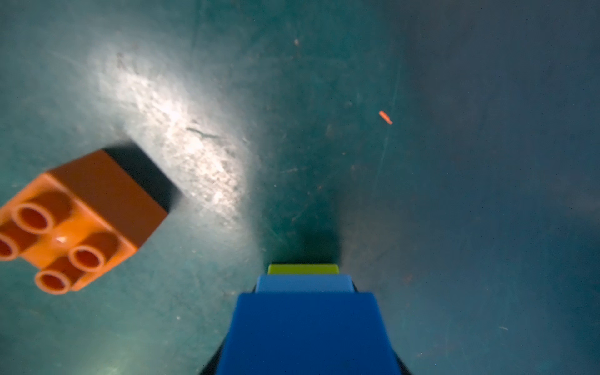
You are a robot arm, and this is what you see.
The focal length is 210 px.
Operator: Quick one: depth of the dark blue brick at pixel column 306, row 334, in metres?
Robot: 0.058 metres
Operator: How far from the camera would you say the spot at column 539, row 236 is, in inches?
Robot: 4.0 inches
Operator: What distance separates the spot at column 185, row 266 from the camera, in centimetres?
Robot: 9.7 centimetres
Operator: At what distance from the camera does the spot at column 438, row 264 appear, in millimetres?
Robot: 105 millimetres
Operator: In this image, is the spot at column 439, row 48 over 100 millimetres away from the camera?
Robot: no
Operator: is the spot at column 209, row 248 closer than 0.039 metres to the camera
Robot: no
